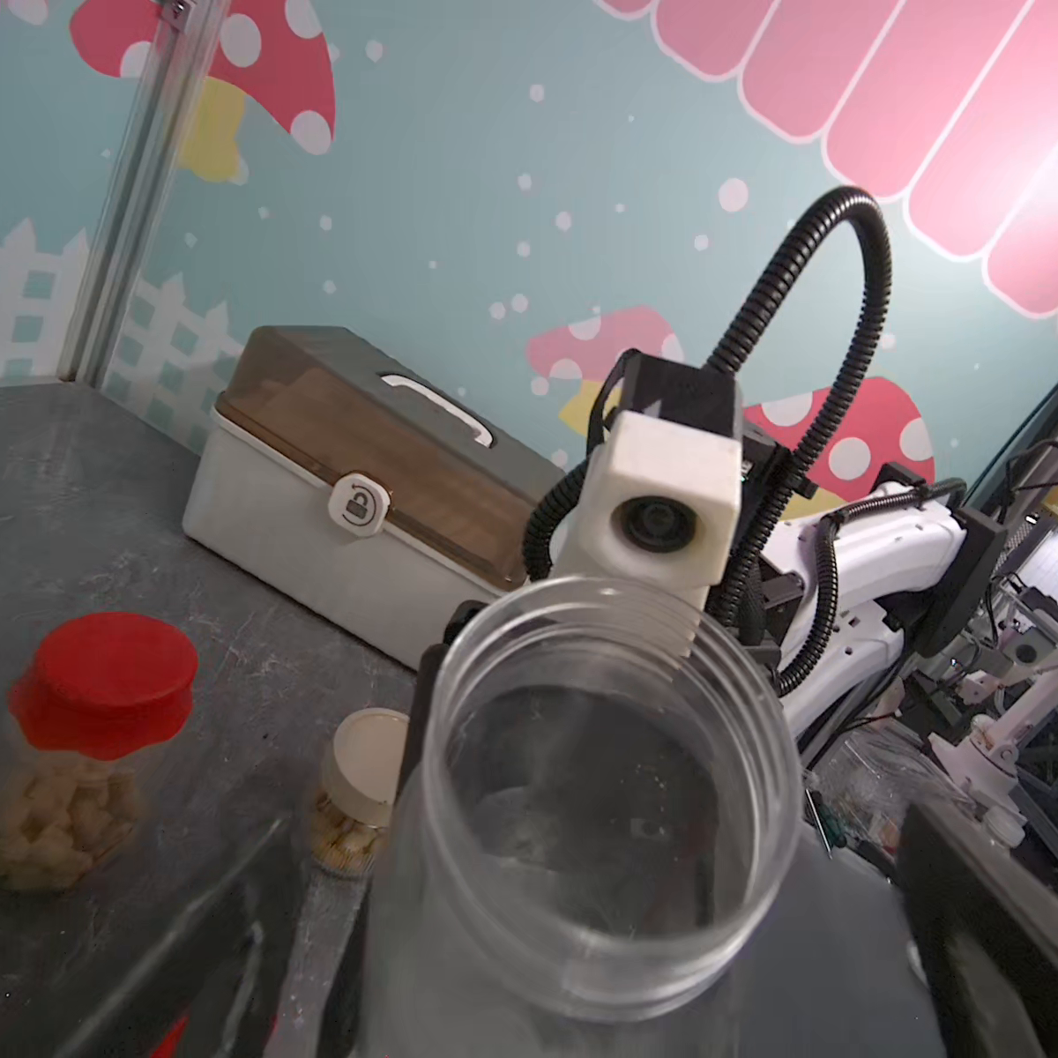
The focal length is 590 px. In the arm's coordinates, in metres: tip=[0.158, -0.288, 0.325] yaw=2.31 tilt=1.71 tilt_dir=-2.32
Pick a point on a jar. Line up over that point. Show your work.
Jar: pixel (101, 699)
Spot straight below the gripper: below the image
Gap right in the image ≈ -0.154 m
Gap up in the image ≈ 0.158 m
Image right, in the arm's axes = (cos(yaw), sin(yaw)) = (cos(2.31), sin(2.31)) = (-0.674, 0.739)
Image up, in the arm's axes = (-sin(yaw), cos(yaw)) = (-0.739, -0.674)
Move = gap right × image right + gap up × image up = -0.154 × (-0.674, 0.739) + 0.158 × (-0.739, -0.674) = (-0.013, -0.220) m
Goal = tip + move = (0.158, -0.288) + (-0.013, -0.220) = (0.145, -0.508) m
Length of the move = √((-0.013)² + (-0.220)²) = 0.220 m
Lined up before the move (within 0.02 m)? 0.220 ≥ 0.02, so no
